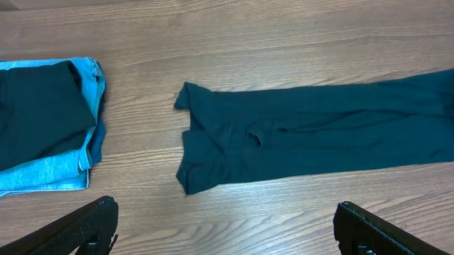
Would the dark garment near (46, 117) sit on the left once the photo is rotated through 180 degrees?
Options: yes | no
no
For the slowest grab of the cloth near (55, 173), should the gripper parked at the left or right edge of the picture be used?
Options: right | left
right
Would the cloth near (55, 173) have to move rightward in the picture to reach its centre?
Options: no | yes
yes
